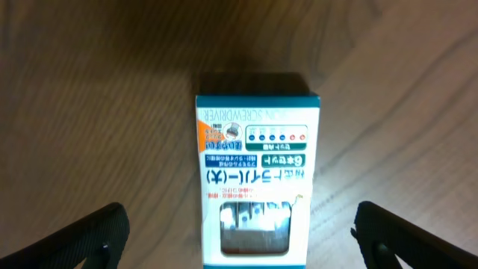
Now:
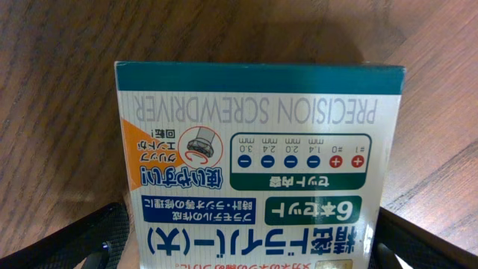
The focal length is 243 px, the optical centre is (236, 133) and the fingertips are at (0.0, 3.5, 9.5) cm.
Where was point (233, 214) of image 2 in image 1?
[246, 162]
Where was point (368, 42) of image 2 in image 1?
[309, 79]
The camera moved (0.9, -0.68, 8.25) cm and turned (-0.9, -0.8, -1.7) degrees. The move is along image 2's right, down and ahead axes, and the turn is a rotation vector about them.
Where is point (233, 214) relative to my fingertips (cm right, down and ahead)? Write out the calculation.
Match in image 1: (246, 162)
Lens distortion: small
With the camera's turn undone = (246, 162) rotated by (0.9, 0.8, 1.7) degrees = (249, 158)
Shift in y = 158 - 214 = -56 px
Pixels from centre = 158 - 133 = 25 px
Depth = (focal length * move down - pixels from centre * move ahead) / shift = (243 * (-0.68) - 25 * 8.25) / (-56) = (-165.24 - 206.25) / (-56) = -371.49 / (-56) = 6.6 cm
Right of the camera = (x - centre x) * depth / focal length = (233 - 236) * 6.6 / 243 = -0.1 cm
Down from the camera = (y - centre y) * depth / focal length = (214 - 133) * 6.6 / 243 = 2.2 cm
From the fingertips = (right, down, depth) - fingertips = (-0.1, 2.2, 6.6) - (0.0, 3.5, 9.5) = (-0.1, -1.3, -2.9) cm
Between the fingers? no
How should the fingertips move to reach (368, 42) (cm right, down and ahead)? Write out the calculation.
Match in image 1: (309, 79)
Lens distortion: small
With the camera's turn undone = (309, 79) rotated by (0.9, 0.8, 1.7) degrees = (315, 77)
Shift in x = 315 - 368 = -53 px
Pixels from centre = 315 - 236 = 79 px
Depth = (focal length * move right - pixels from centre * move ahead) / shift = (243 * 0.9 - 79 * 8.25) / (-53) = (218.7 - 651.75) / (-53) = -433.05 / (-53) = 8.2 cm
Right of the camera = (x - centre x) * depth / focal length = (368 - 236) * 8.2 / 243 = 4.5 cm
Down from the camera = (y - centre y) * depth / focal length = (42 - 133) * 8.2 / 243 = -3.1 cm
From the fingertips = (right, down, depth) - fingertips = (4.5, -3.1, 8.2) - (0.0, 3.5, 9.5) = (4.5, -6.6, -1.3) cm
Between the fingers? no
